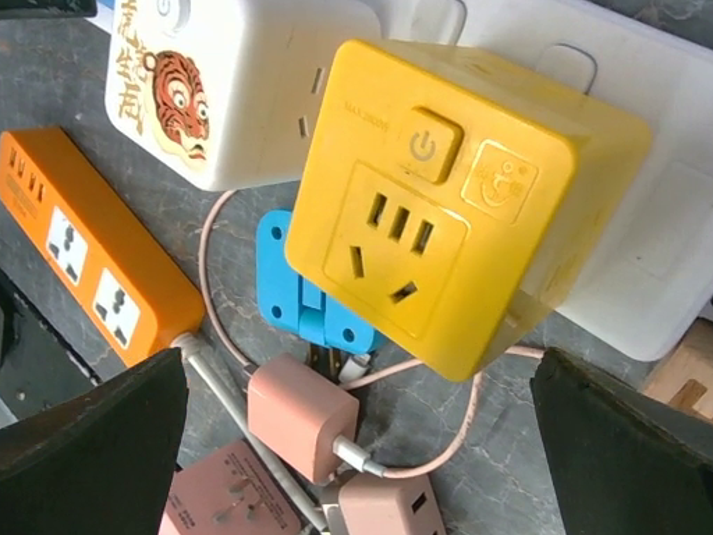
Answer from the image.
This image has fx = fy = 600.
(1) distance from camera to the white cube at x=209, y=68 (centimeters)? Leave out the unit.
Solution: 15.6
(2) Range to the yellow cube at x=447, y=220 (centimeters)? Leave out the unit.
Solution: 12.5
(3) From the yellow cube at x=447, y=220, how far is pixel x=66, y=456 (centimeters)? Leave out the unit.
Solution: 8.1
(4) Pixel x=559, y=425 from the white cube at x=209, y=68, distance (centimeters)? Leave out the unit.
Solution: 12.1
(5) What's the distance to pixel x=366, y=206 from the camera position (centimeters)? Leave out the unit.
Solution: 13.7
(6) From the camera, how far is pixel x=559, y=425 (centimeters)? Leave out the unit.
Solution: 12.9
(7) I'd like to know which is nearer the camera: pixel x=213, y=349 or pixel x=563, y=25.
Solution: pixel x=563, y=25
